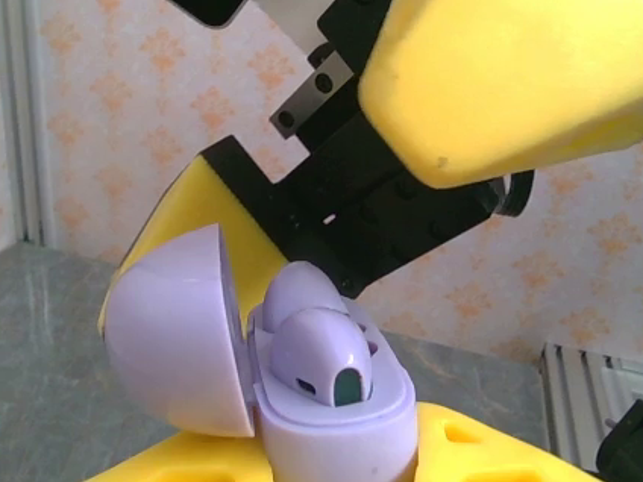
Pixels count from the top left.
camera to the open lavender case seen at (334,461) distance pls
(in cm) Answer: About 6.8cm
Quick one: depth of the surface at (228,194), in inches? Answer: About 6.5in
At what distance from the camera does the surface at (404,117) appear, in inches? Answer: About 2.6in
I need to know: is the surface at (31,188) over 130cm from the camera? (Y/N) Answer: N
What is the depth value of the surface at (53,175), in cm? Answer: About 83.8cm
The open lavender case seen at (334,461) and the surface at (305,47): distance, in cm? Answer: About 13.5cm
